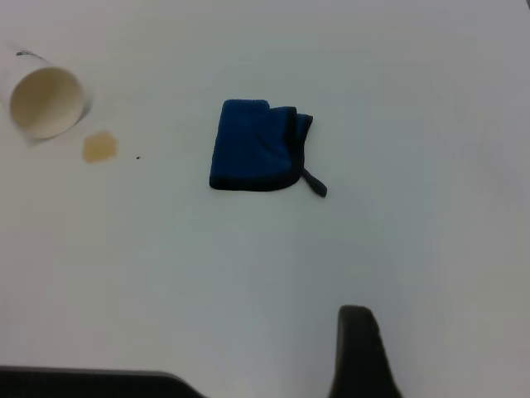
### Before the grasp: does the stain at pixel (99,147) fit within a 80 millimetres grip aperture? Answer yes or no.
Yes

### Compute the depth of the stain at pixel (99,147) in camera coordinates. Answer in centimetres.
Maybe 60.0 centimetres.

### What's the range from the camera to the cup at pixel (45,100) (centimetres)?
The cup at pixel (45,100) sits about 60.7 centimetres away.

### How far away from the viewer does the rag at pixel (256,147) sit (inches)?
Estimated at 22.7 inches.

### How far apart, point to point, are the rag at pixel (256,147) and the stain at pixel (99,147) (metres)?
Roughly 0.187 metres in a straight line.

